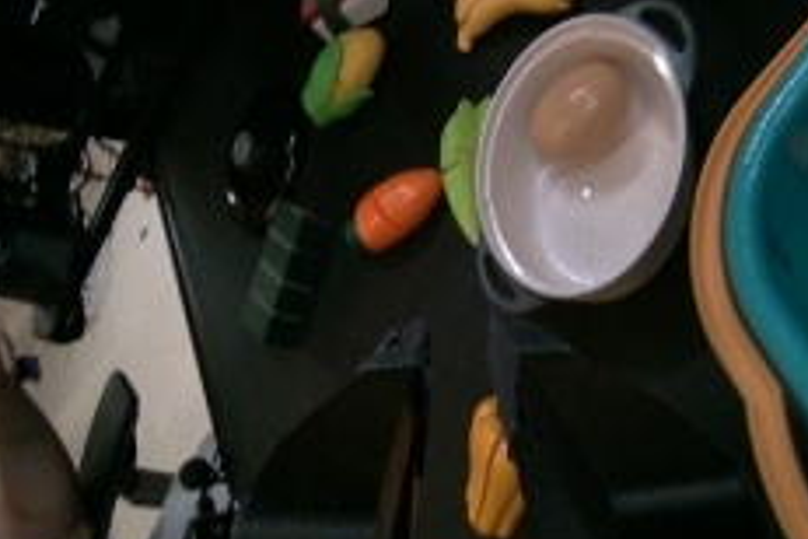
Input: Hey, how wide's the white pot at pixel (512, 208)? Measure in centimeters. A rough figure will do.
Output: about 12 centimeters
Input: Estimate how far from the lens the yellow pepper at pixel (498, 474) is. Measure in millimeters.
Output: about 327 millimeters
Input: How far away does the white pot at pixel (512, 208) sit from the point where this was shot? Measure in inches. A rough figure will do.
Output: about 13 inches
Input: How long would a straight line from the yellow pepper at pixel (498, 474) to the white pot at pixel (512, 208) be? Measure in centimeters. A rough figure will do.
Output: about 12 centimeters
